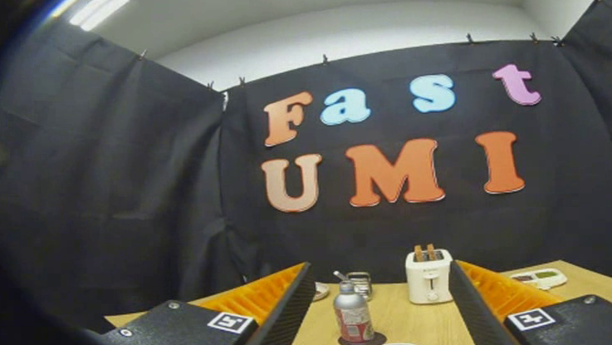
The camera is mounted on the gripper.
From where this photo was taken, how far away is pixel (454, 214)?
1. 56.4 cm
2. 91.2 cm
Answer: 2
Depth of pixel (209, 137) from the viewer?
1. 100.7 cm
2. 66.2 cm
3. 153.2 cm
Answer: 3
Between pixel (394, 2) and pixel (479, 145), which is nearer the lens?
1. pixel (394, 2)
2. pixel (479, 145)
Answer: 2
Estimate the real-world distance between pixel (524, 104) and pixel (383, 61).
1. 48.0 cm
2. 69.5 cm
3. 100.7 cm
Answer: 2
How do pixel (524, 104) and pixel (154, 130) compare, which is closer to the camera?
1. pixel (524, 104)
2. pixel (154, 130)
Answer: 1
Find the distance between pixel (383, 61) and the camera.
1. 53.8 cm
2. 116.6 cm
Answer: 2
